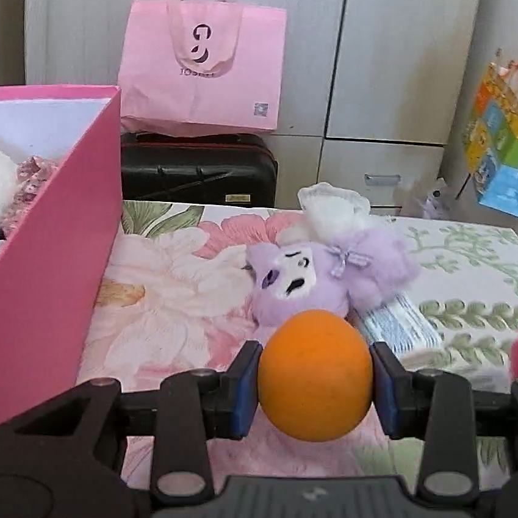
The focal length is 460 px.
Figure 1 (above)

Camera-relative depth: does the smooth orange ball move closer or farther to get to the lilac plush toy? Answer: Farther.
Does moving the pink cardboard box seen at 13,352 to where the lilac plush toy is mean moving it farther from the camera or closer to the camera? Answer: Farther.
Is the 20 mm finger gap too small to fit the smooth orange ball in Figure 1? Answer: Yes.
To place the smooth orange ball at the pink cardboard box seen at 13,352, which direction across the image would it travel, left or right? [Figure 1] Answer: Left.
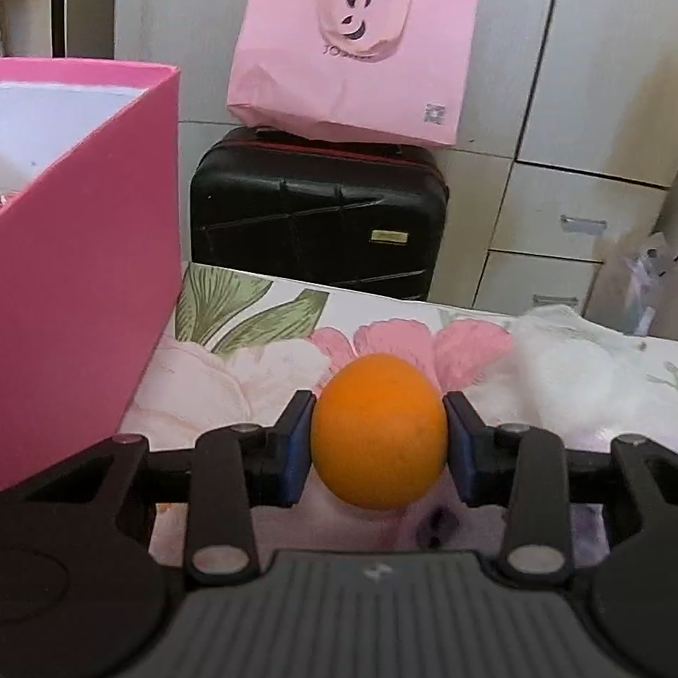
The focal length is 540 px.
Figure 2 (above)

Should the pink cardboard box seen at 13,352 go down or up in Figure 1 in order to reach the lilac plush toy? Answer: Up.
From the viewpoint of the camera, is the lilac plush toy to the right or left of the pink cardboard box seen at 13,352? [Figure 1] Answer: Right.
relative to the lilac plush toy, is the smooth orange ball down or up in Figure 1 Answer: Down.
